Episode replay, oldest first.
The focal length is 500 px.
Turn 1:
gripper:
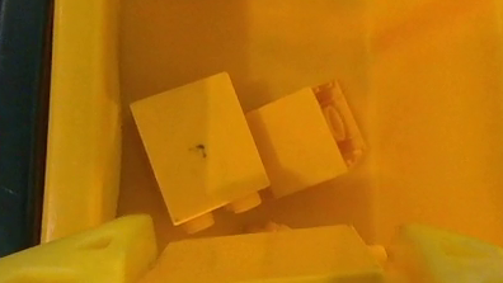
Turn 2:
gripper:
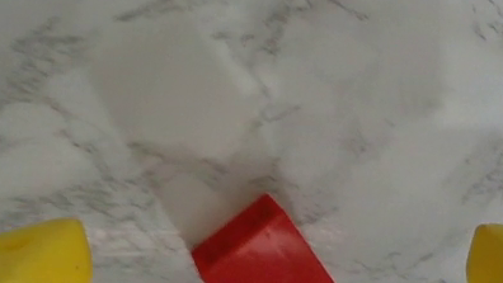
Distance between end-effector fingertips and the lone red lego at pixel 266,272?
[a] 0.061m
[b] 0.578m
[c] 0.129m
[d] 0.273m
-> [a] 0.061m
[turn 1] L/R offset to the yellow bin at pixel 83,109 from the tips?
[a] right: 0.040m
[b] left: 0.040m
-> [b] left: 0.040m
